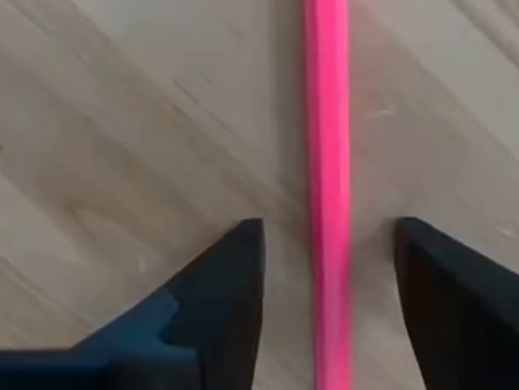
- Where does the pink pencil @ [325, 99] sit laterally compared with the fingertips?
- Left: 4 mm.
- What is the vertical displacement of the pink pencil @ [325, 99] from the gripper axis in the gripper frame?
- Up: 31 mm.
